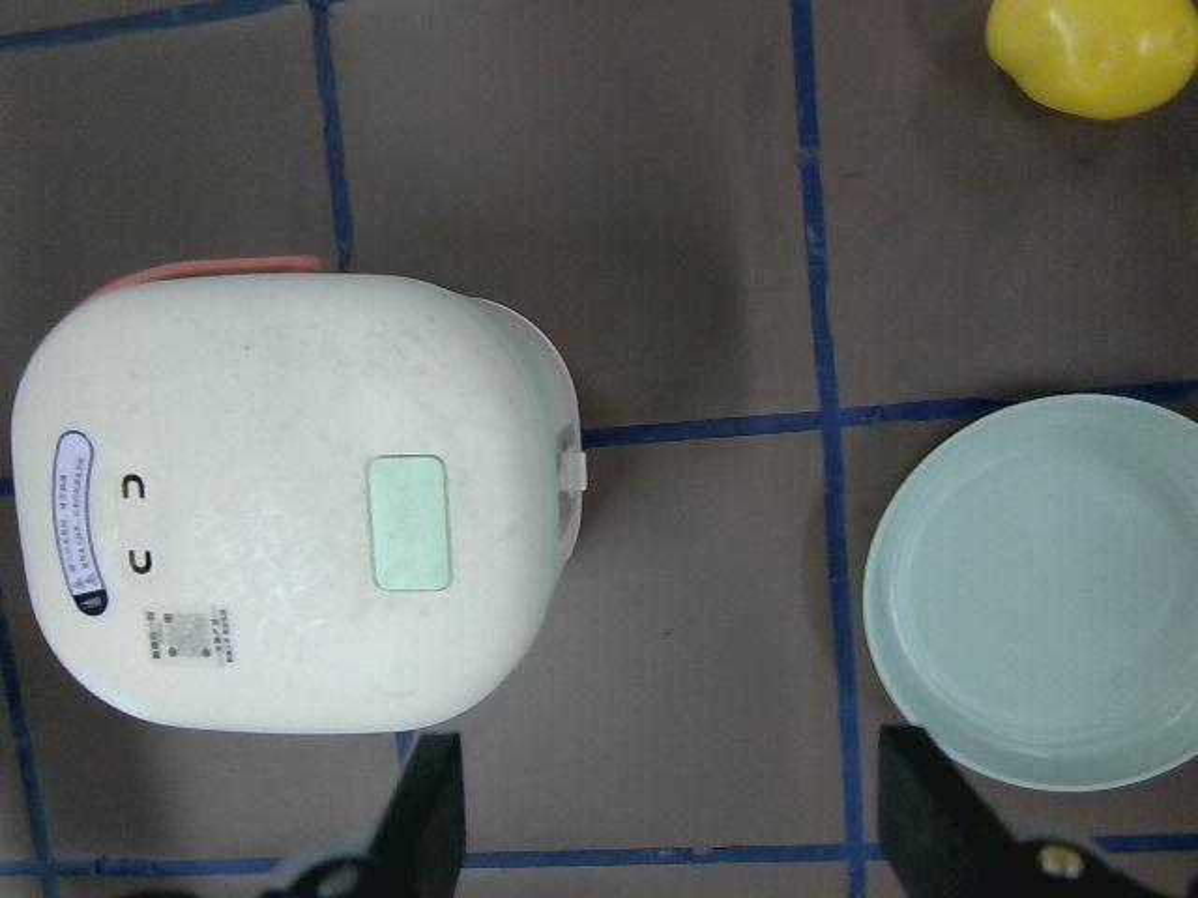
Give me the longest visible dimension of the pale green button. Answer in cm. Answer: 4.4 centimeters
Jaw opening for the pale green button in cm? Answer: 2.5 centimeters
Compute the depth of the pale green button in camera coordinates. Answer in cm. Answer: 28.2 centimeters
